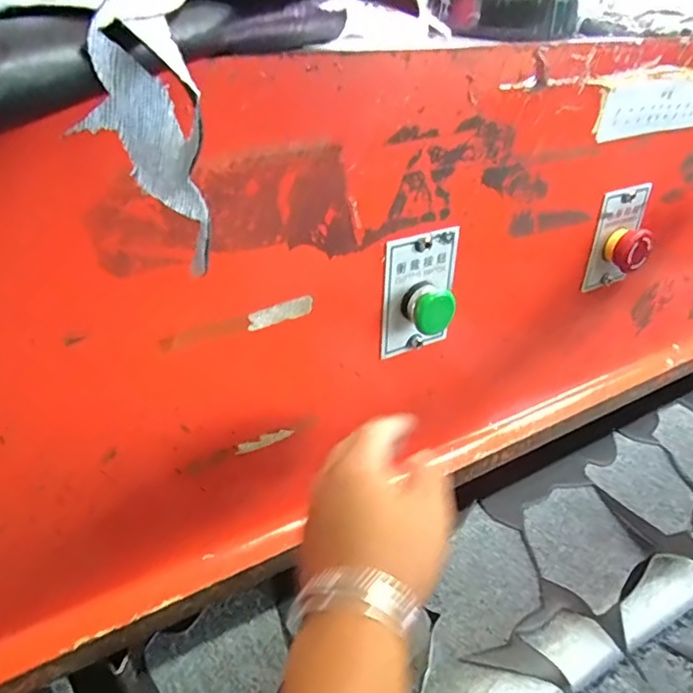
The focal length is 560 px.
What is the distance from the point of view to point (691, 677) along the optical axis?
44.6 centimetres

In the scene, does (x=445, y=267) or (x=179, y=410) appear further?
(x=445, y=267)

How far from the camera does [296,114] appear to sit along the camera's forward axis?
0.944 ft

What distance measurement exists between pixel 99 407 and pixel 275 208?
5.82 inches

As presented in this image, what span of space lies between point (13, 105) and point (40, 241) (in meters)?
0.094

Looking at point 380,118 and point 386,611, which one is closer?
point 386,611

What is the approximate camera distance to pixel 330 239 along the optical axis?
1.108 feet

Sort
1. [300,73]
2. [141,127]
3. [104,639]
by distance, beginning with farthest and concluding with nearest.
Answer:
1. [104,639]
2. [300,73]
3. [141,127]

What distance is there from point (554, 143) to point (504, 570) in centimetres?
35.0

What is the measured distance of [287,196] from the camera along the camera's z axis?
311mm

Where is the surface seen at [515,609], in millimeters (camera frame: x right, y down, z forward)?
(137, 213, 456)

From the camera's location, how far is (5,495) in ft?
1.007

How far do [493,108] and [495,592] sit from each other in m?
0.374

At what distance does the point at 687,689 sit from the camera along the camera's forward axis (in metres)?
0.439

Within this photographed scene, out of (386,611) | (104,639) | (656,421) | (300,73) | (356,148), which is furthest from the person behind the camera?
(656,421)

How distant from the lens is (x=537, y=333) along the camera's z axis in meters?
0.728

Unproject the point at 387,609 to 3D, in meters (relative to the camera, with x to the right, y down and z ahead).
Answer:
(0.018, 0.118, 0.252)

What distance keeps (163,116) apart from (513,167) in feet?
0.861

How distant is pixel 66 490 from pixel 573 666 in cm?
38.1

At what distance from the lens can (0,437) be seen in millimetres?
290

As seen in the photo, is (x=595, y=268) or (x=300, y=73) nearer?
(x=300, y=73)

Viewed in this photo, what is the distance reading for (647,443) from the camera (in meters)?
0.626

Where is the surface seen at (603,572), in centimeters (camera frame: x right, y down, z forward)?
(22.2, 19.5, 48.6)
